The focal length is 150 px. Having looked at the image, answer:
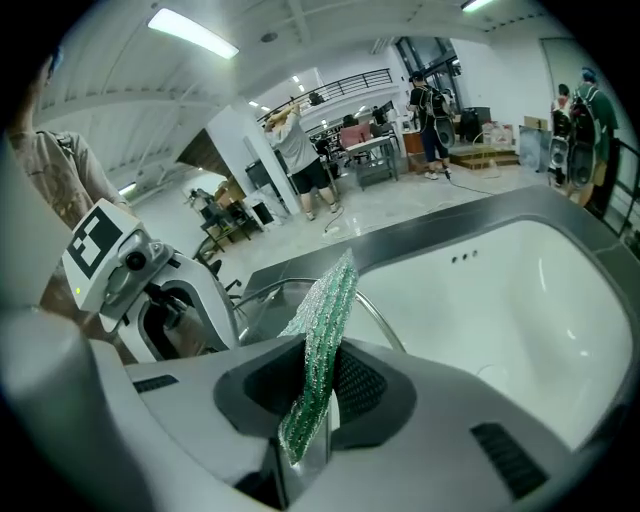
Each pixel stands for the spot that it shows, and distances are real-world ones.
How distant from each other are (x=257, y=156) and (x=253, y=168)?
0.874 ft

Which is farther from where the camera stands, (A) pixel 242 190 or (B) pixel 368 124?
(A) pixel 242 190

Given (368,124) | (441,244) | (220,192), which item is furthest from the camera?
(220,192)

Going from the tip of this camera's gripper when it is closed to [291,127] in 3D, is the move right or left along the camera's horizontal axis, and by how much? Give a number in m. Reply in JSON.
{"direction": "left", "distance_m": 0.342}

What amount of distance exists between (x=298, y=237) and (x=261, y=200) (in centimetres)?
114.2

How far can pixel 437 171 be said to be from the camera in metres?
2.057

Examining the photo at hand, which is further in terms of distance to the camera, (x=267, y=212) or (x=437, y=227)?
(x=267, y=212)

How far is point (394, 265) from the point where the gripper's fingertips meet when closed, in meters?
0.163

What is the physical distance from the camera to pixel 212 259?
330.9 centimetres

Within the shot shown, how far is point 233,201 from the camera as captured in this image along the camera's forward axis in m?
2.920

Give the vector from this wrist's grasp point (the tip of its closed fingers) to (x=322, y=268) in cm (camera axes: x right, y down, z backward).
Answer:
(1.0, -4.1, -15.6)

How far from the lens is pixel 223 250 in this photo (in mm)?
3332

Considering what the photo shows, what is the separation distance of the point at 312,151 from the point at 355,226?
1177mm

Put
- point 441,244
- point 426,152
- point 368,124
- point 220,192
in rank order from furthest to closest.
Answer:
point 220,192 → point 368,124 → point 426,152 → point 441,244

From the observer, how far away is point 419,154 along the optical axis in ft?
6.946

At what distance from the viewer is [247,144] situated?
2.468 m

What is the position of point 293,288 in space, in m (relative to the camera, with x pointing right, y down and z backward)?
(-0.045, 0.044, -0.243)

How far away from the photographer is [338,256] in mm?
267

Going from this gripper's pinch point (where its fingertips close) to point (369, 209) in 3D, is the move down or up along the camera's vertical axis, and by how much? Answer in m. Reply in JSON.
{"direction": "up", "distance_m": 0.794}

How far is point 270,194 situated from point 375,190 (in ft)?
6.368

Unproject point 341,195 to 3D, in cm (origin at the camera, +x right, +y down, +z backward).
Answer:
(38.9, -125.9, -271.5)

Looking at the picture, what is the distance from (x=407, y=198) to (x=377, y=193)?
21.72 inches

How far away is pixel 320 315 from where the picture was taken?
0.279 feet

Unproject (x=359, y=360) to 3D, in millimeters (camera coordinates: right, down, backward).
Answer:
(20, 52, -70)

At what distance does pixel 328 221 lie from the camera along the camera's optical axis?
2.201 metres

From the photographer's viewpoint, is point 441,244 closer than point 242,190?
Yes

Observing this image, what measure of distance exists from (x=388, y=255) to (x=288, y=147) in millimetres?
2096
